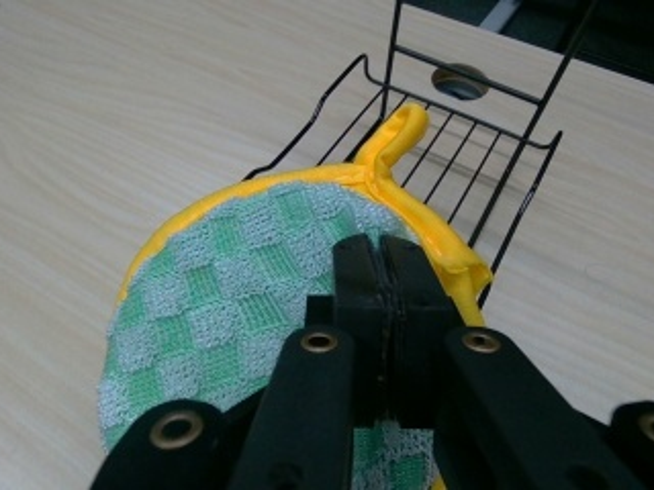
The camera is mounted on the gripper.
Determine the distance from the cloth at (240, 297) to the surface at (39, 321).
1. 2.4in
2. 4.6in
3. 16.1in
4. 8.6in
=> 4. 8.6in
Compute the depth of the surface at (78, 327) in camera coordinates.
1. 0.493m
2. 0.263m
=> 2. 0.263m
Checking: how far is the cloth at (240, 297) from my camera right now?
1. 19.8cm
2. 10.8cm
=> 2. 10.8cm
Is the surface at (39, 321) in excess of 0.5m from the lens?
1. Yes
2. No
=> 2. No
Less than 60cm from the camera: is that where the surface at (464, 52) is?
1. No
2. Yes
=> 2. Yes
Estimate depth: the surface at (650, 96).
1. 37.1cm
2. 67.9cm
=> 1. 37.1cm
